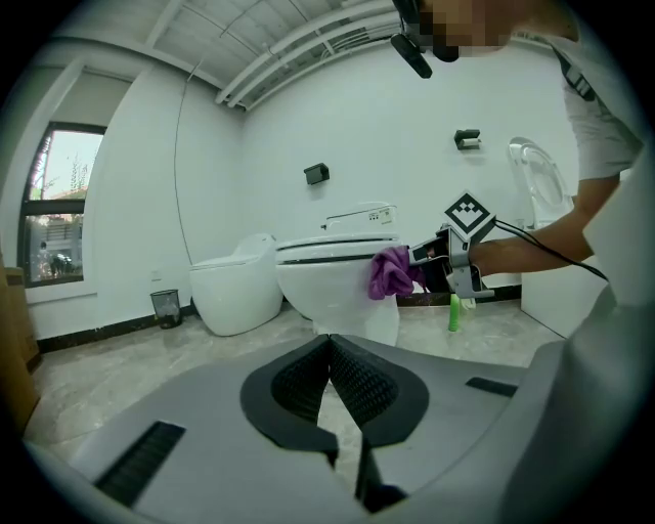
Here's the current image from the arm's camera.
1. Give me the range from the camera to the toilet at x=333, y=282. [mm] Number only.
284
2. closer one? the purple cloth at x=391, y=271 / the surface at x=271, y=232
purple cloth at x=391, y=271
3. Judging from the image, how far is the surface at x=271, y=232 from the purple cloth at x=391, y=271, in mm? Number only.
1419
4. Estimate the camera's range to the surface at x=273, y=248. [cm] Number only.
106.3
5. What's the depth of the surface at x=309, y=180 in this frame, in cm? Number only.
114.7
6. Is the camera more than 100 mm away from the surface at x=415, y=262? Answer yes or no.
Yes
